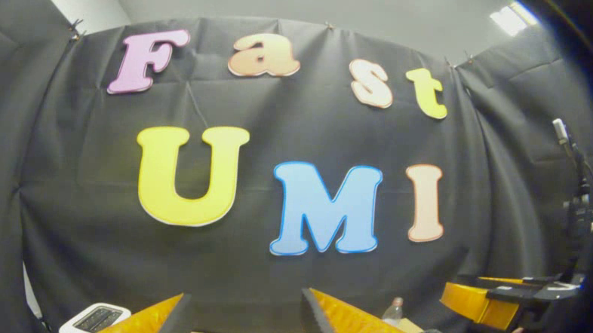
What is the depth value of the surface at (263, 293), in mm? 661 millimetres.
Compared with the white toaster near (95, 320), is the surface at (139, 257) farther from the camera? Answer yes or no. Yes.
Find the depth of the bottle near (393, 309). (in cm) 58.2 centimetres.
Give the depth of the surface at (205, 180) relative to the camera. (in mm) 690 millimetres.
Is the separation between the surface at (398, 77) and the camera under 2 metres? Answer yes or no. Yes.
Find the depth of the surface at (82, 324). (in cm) 28.2 centimetres.
